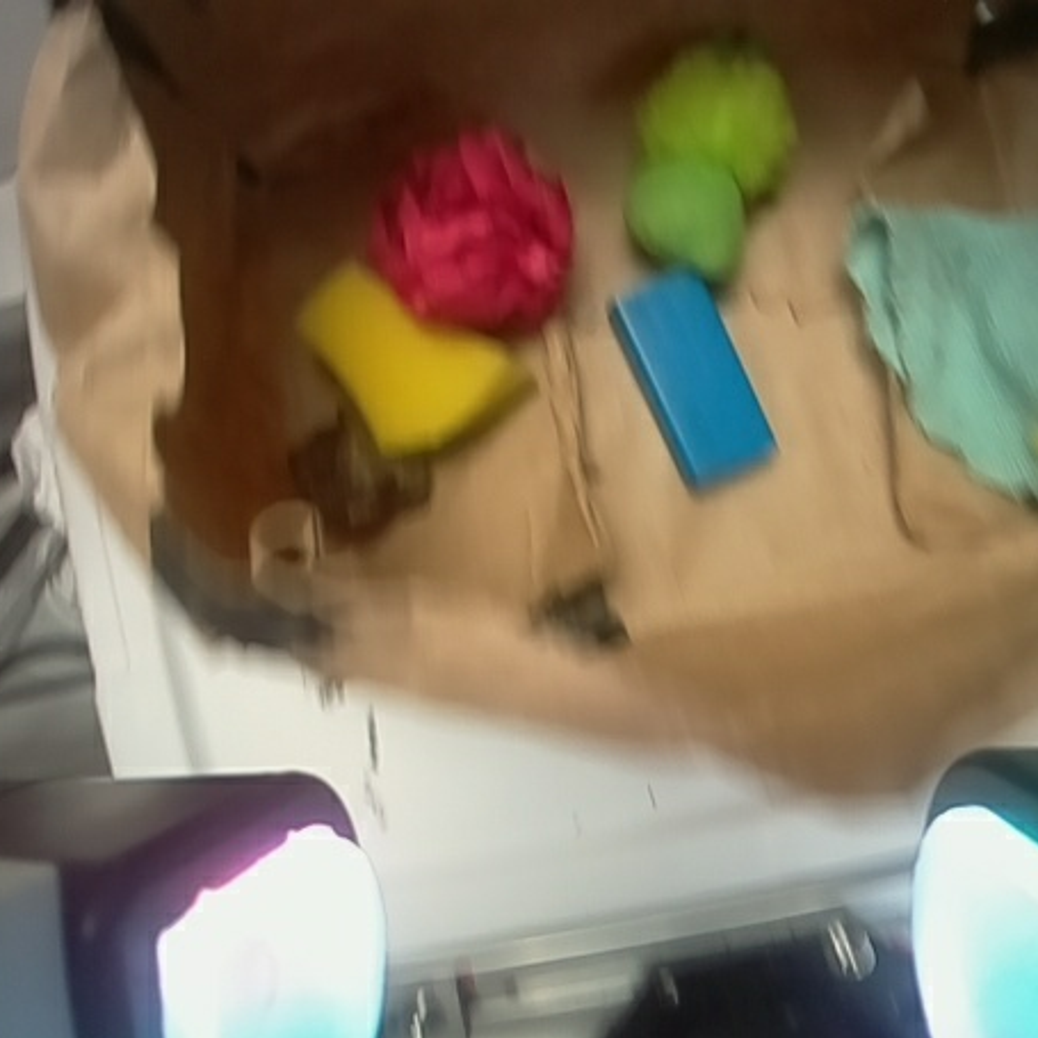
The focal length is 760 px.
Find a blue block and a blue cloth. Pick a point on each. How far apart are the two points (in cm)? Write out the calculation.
Blue block: pixel (671, 331), depth: about 23.1 cm
Blue cloth: pixel (1032, 331), depth: about 22.4 cm
Difference across the image: about 11.0 cm
Depth difference = 23.1 - 22.4 = 0.7 cm
Total distance = sqrt(difference across the image^2 + depth difference^2) = sqrt(11.0^2 + 0.7^2) = 11.0 cm
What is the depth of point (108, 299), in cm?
12.6
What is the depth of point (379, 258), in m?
0.209
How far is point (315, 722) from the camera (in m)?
0.255
